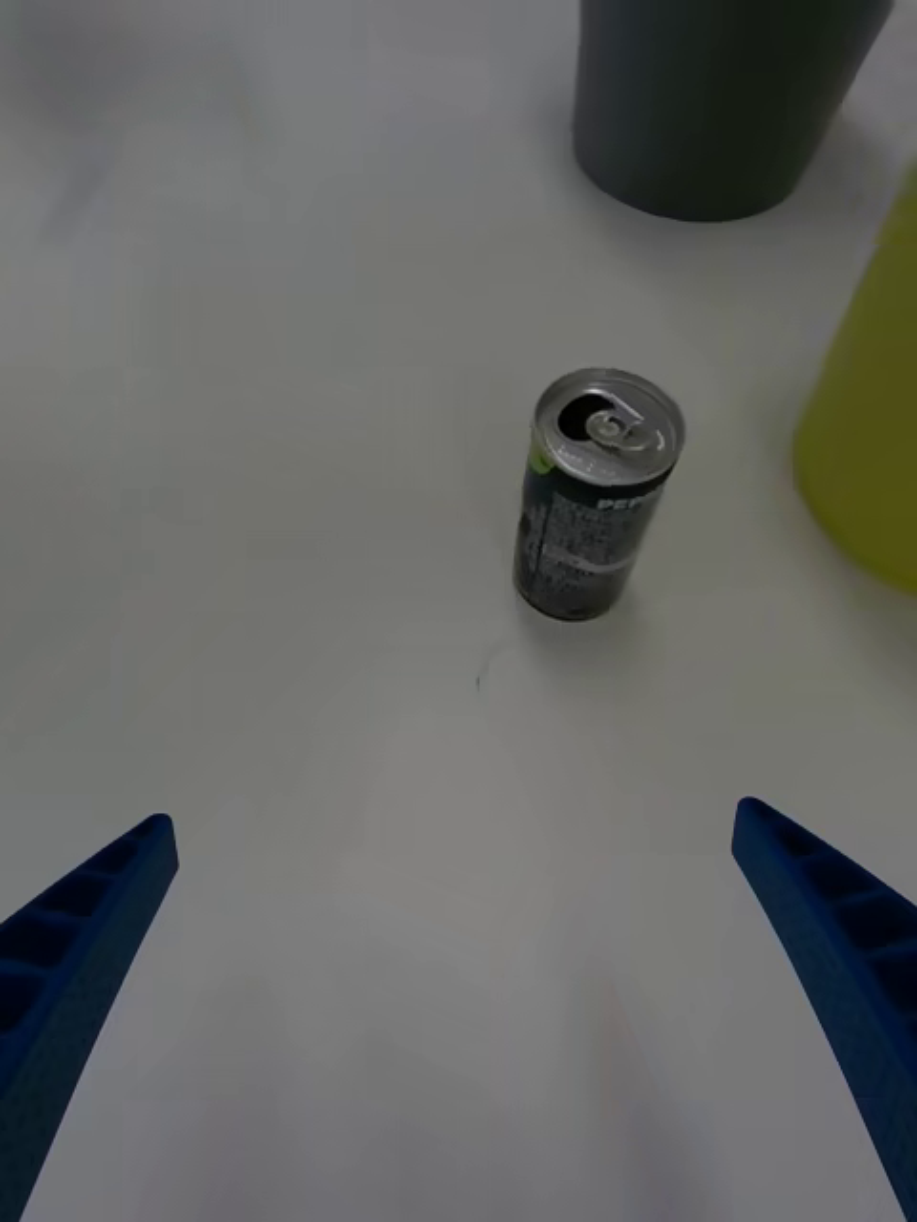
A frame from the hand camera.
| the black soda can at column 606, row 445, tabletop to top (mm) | 98 |
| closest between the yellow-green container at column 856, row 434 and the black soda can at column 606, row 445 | black soda can |
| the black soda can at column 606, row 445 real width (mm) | 48 |
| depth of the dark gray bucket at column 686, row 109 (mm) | 414 |
